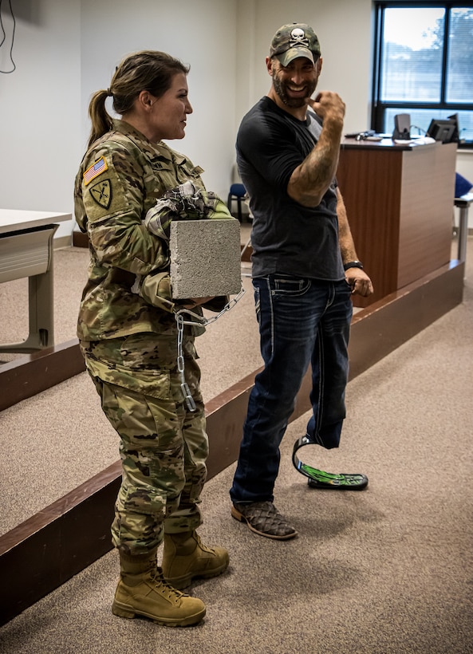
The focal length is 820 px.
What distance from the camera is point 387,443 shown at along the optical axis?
3160 millimetres

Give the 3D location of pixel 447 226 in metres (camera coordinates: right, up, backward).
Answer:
(1.46, 0.69, -5.64)

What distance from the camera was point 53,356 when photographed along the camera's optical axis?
146 inches

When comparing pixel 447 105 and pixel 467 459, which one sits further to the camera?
pixel 447 105

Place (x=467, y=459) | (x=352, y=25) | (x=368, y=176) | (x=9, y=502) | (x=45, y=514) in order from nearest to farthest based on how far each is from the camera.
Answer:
(x=45, y=514) → (x=9, y=502) → (x=467, y=459) → (x=368, y=176) → (x=352, y=25)

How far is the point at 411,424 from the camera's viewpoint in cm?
336

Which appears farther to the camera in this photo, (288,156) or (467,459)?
(467,459)

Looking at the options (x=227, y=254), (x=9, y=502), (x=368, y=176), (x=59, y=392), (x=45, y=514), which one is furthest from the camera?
(x=368, y=176)

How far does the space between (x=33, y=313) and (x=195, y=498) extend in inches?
88.1

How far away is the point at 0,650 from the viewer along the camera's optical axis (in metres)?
1.86

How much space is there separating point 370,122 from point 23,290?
4.93 meters

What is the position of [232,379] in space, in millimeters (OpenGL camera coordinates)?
(-19, -244, -3805)

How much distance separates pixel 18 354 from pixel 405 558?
248 cm

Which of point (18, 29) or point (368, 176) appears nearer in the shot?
point (368, 176)

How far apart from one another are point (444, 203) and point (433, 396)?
2.22 meters

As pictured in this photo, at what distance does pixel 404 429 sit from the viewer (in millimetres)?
3307

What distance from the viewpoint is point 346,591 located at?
2.13 meters

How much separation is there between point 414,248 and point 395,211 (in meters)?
0.40

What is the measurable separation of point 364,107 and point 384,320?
5113 millimetres

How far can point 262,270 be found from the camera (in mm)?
2307

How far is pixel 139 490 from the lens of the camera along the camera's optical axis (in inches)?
72.1

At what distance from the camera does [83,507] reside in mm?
2152

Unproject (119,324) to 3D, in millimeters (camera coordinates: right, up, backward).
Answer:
(-255, 6, -1776)
